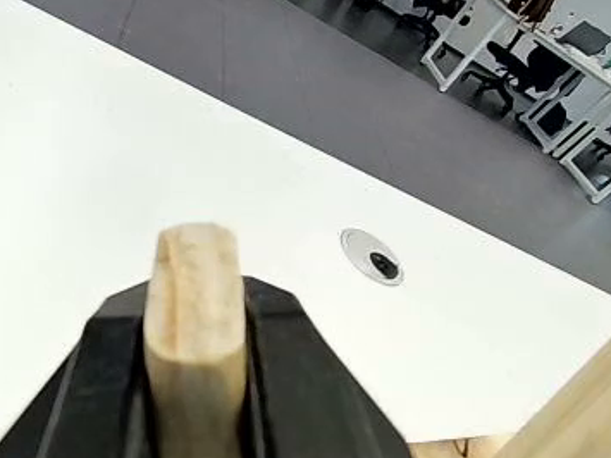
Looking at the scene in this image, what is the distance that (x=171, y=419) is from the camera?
63 mm

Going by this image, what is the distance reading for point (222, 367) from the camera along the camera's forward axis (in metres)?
0.062

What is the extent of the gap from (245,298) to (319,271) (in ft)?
0.954

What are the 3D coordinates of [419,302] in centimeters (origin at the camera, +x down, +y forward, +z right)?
(5.7, 41.4, 8.7)

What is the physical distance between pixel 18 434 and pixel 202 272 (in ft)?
0.105

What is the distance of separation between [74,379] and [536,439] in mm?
191

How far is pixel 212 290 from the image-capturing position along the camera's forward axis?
0.072 m

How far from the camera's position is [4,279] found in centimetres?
21.5

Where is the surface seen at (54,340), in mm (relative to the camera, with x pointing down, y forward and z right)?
(47, 208, -107)

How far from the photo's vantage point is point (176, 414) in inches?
2.48

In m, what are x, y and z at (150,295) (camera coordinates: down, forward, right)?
(0.009, 0.070, -0.022)

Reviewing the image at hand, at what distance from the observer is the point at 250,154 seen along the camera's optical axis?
1.421ft

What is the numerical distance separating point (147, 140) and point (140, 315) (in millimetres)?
310

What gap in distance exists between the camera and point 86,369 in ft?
0.207

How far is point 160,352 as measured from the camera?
0.200 feet

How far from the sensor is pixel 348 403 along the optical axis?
2.41 inches
